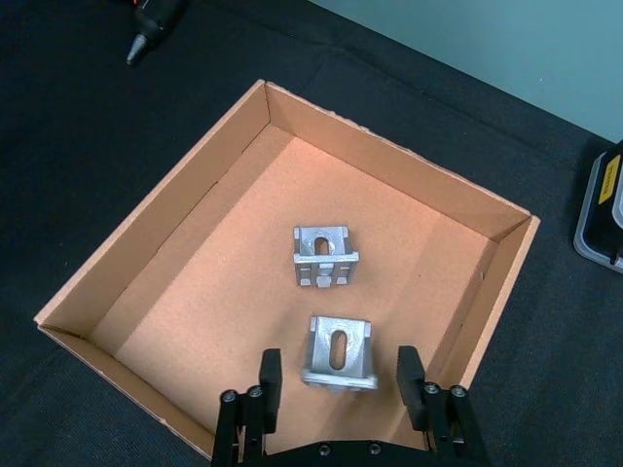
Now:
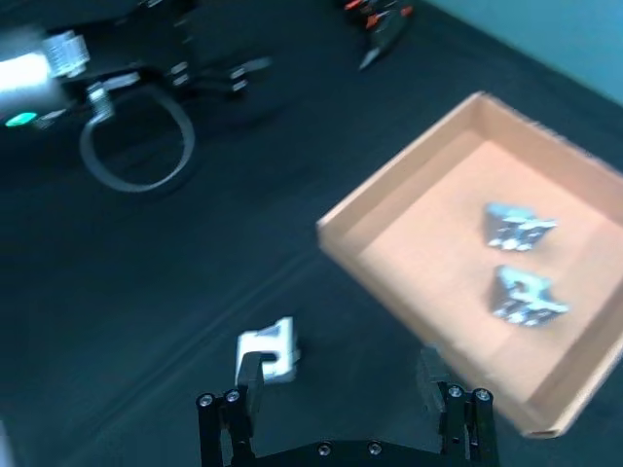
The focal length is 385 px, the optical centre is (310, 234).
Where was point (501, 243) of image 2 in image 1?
[314, 281]
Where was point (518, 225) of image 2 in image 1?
[318, 264]
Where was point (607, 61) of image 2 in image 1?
[421, 17]
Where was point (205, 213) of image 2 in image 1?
out of view
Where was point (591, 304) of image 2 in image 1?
[430, 338]
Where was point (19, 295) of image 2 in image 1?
out of view
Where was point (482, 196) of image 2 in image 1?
[291, 215]
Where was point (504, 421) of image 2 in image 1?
out of view
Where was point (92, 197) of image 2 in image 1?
out of view
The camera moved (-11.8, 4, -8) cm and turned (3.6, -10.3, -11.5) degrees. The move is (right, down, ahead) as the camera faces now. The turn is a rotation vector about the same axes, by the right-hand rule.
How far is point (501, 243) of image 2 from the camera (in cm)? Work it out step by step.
In image 1: (314, 281)
Lens distortion: small
Without the rotation = (314, 281) rotated by (-3.6, 10.3, 11.5) degrees = (372, 314)
Shift in x = 372 − 501 = -129 px
Pixels from centre = 372 − 310 = 62 px
Depth = (focal length × move right − pixels from centre × move ahead) ÷ shift = (385 × (-11.8) − 62 × (-8)) ÷ (-129) = (-4543 − (-496)) ÷ (-129) = -4047 ÷ (-129) = 31.4 cm
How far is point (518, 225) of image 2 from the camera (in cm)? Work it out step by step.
In image 1: (318, 264)
Lens distortion: small
Without the rotation = (318, 264) rotated by (-3.6, 10.3, 11.5) degrees = (379, 297)
Shift in x = 379 − 518 = -139 px
Pixels from centre = 379 − 310 = 69 px
Depth = (focal length × move right − pixels from centre × move ahead) ÷ shift = (385 × (-11.8) − 69 × (-8)) ÷ (-139) = (-4543 − (-552)) ÷ (-139) = -3991 ÷ (-139) = 28.7 cm
